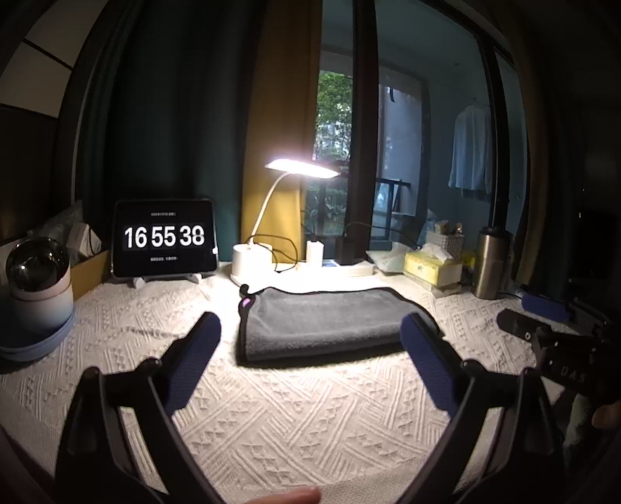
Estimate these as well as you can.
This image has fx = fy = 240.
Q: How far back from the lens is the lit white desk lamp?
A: approx. 496 millimeters
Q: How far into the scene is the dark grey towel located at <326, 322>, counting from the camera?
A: approx. 348 millimeters
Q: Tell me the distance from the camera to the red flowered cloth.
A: not in the image
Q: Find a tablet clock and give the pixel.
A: <165, 239>
